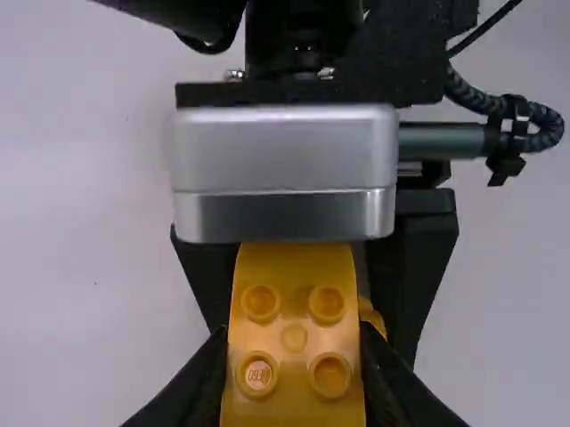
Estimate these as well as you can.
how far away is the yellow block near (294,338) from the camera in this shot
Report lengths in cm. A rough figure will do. 9 centimetres
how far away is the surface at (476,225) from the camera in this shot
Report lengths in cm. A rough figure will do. 19 centimetres
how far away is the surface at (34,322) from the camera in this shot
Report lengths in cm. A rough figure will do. 17 centimetres
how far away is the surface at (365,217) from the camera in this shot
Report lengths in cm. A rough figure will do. 6 centimetres
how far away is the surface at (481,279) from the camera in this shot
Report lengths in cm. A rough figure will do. 17 centimetres
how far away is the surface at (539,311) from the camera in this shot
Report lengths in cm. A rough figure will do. 17 centimetres
